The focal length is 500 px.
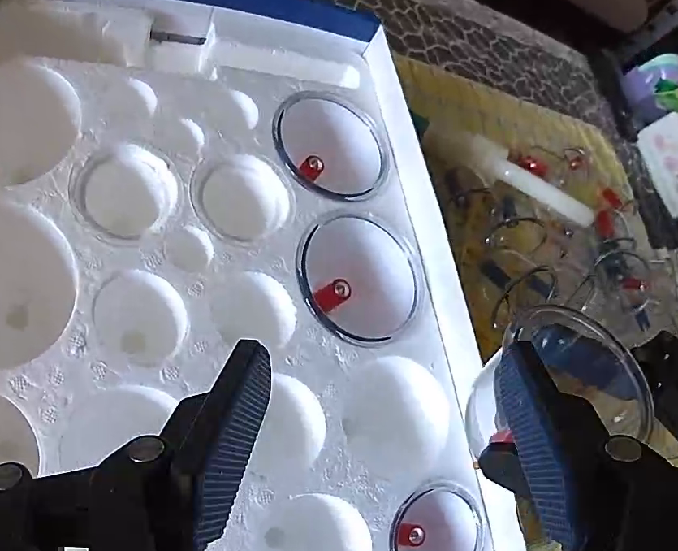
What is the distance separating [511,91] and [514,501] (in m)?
0.502

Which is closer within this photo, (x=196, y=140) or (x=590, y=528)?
(x=590, y=528)

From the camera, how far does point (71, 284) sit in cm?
18.8

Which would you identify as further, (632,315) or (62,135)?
(632,315)

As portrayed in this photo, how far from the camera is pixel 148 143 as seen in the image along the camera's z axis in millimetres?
225

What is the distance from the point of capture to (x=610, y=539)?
0.062 metres

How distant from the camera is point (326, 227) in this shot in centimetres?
25.8

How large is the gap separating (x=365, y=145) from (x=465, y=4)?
1.476ft

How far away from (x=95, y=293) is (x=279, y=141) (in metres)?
0.126

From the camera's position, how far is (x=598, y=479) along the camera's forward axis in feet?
0.239

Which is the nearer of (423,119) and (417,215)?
(417,215)

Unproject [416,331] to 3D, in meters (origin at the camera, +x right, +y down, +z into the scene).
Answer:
(0.040, 0.030, 0.262)

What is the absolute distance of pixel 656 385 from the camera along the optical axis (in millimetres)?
173

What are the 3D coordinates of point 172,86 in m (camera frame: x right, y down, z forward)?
(-0.090, -0.098, 0.242)

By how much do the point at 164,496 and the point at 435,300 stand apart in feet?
0.705

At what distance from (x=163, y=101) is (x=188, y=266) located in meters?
0.089

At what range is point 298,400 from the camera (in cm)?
22.0

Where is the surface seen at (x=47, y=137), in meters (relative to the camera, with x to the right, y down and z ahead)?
(-0.138, -0.060, 0.200)

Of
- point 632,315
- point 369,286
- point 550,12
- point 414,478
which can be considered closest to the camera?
point 414,478

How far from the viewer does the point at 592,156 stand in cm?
61.0

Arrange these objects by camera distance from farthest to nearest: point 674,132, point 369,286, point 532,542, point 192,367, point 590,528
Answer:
point 674,132, point 532,542, point 369,286, point 192,367, point 590,528

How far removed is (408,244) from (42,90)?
0.214m

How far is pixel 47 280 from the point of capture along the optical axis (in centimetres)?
18.3
